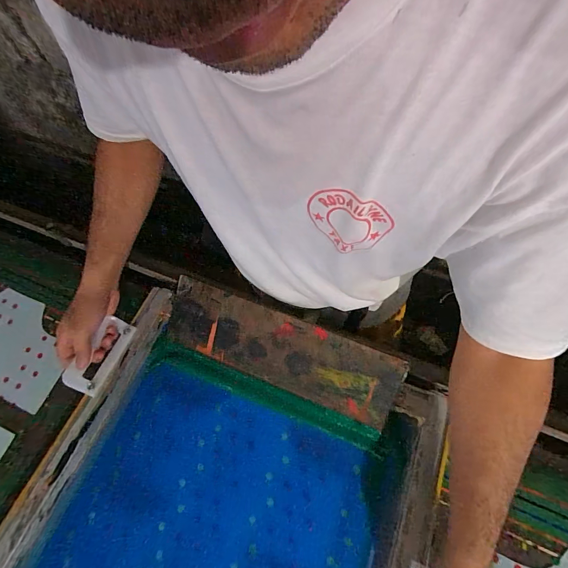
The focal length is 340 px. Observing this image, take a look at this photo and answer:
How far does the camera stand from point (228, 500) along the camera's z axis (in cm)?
48.0

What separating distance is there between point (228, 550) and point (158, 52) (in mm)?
562

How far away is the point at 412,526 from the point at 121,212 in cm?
58.4

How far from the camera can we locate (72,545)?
0.447 meters

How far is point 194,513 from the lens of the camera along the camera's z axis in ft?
1.557

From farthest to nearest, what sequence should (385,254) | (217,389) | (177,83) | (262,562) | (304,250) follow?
(217,389)
(262,562)
(304,250)
(385,254)
(177,83)

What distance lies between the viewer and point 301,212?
0.312 m

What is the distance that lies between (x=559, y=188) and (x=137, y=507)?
1.951 ft

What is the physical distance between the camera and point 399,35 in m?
0.171

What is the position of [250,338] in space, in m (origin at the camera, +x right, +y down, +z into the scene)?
(-0.054, 0.086, 0.535)

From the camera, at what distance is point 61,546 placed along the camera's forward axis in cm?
44.5

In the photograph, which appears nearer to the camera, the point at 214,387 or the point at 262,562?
the point at 262,562

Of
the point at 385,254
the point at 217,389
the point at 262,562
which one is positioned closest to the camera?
the point at 385,254

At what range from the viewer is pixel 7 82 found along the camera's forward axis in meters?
0.573

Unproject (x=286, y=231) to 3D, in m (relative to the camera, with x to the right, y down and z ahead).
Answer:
(0.003, -0.056, 0.356)

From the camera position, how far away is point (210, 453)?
51.1 cm

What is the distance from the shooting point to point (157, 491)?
1.600ft

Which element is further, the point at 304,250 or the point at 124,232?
the point at 124,232

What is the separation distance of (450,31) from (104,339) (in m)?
0.564

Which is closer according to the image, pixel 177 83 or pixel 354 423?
pixel 177 83

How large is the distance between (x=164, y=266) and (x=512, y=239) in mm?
545

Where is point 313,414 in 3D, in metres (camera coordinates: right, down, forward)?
(0.045, 0.204, 0.524)

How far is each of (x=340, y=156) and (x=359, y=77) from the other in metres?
0.052
